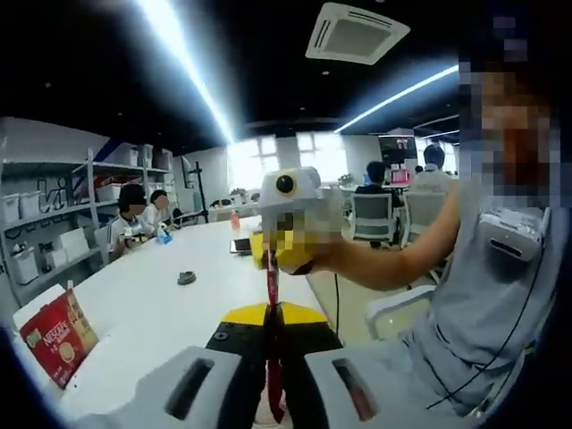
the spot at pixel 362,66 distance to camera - 1.95 meters
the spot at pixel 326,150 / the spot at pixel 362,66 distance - 3.30 meters
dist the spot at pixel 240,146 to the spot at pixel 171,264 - 4.83 meters
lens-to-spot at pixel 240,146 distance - 5.06 meters
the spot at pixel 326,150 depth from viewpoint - 5.23 meters
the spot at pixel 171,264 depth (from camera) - 0.84 meters
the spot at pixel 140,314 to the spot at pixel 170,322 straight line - 0.14 meters
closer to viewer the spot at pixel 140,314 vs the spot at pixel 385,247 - the spot at pixel 140,314
